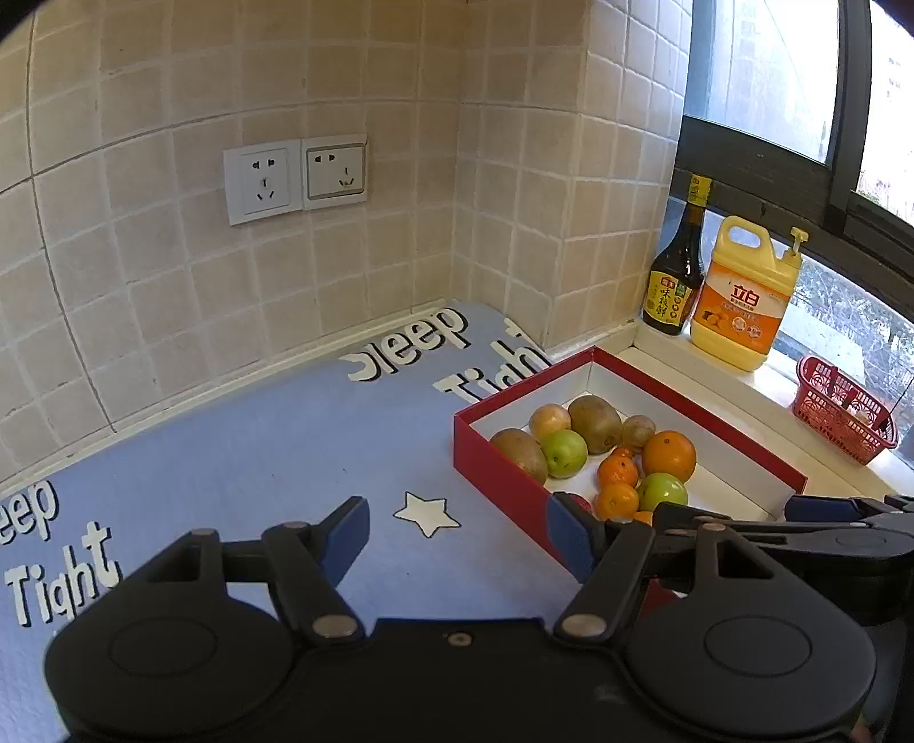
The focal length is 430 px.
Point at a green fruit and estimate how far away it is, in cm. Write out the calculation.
Pixel: (563, 447)
Edge pixels: (559, 430), (572, 475)
Size in pixels = sqrt((572 - 559)**2 + (475 - 430)**2) = 47 px
Real size ~ 4.5 cm
Depth = focal length * real size / size in pixels = 430 * 4.5 / 47 = 41.2 cm
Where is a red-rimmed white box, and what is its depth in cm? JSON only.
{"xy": [741, 480], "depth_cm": 38.6}
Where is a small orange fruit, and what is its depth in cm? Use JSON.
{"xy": [614, 468], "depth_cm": 38.1}
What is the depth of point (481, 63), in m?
0.42
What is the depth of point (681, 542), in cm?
8.7
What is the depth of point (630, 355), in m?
0.66
